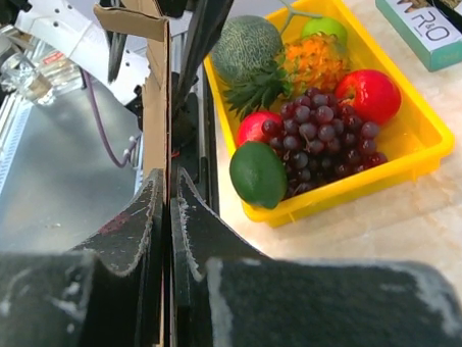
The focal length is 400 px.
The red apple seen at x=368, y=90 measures 8 cm across.
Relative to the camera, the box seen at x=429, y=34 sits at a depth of 55 cm.
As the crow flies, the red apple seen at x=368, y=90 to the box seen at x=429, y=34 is 16 cm.
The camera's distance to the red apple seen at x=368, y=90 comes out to 49 cm.
